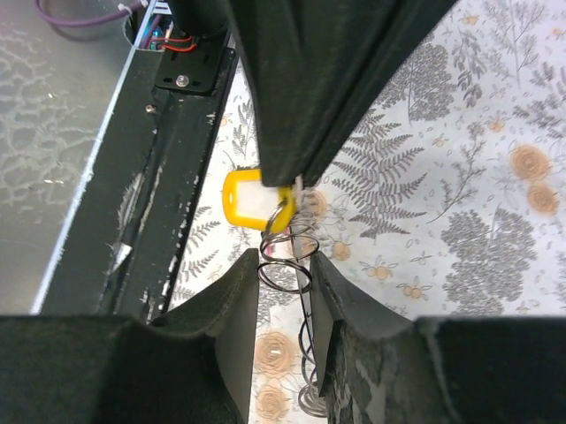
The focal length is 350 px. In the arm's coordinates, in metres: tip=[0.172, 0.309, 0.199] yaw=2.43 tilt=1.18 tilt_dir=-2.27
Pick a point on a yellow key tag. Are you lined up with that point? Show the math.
Yellow key tag: at (250, 202)
Where the gripper would land, going straight down: (284, 259)
Gap right in the image ≈ -0.011 m
Gap up in the image ≈ 0.014 m
Image right, in the arm's axes = (cos(yaw), sin(yaw)) = (cos(2.43), sin(2.43)) = (-0.757, 0.653)
Image up, in the arm's axes = (-sin(yaw), cos(yaw)) = (-0.653, -0.757)
Move = gap right * image right + gap up * image up = -0.011 * (-0.757, 0.653) + 0.014 * (-0.653, -0.757) = (-0.001, -0.018) m
New position = tip + move = (0.172, 0.309) + (-0.001, -0.018) = (0.171, 0.291) m
Distance to move = sqrt((-0.001)^2 + (-0.018)^2) = 0.018 m
Lined up (within 0.02 m)? 0.018 < 0.02, so yes
